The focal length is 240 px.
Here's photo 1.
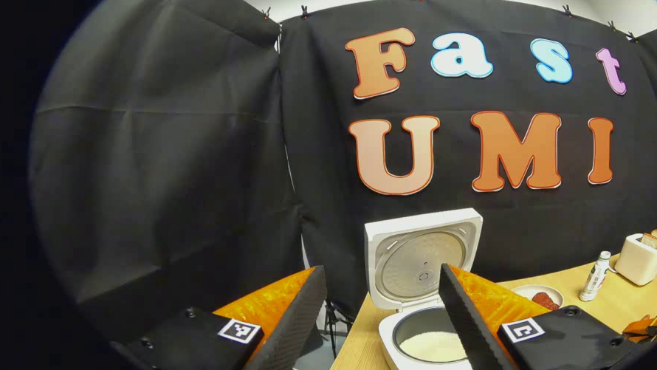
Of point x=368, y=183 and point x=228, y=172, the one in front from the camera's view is point x=228, y=172.
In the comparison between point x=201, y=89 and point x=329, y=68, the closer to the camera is point x=201, y=89.
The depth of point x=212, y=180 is 61.9 centimetres.
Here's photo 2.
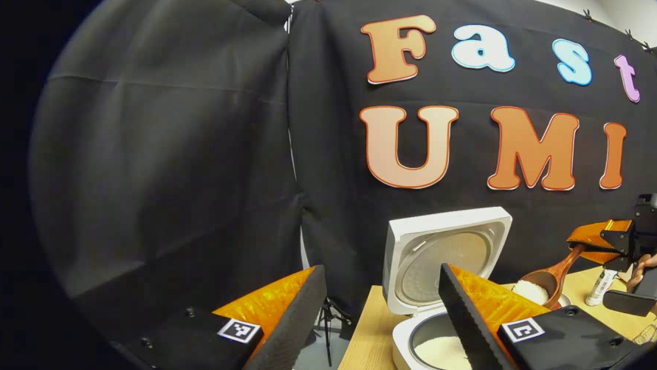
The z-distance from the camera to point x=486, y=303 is 8.2 centimetres.
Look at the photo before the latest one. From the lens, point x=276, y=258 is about 80.8 centimetres away.
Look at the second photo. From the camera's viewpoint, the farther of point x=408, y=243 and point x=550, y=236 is point x=550, y=236.
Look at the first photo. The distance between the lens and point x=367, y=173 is 82.5 centimetres.
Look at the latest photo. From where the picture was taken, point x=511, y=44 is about 47.7 centimetres away.
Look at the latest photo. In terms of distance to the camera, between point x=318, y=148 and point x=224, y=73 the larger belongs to point x=318, y=148.
